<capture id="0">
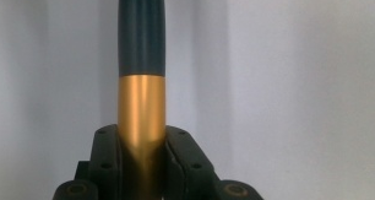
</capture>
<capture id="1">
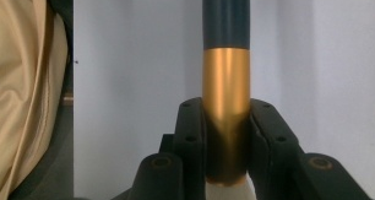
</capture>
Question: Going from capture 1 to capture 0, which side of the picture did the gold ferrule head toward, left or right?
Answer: left

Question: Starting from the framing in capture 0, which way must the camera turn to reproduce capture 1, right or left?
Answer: left

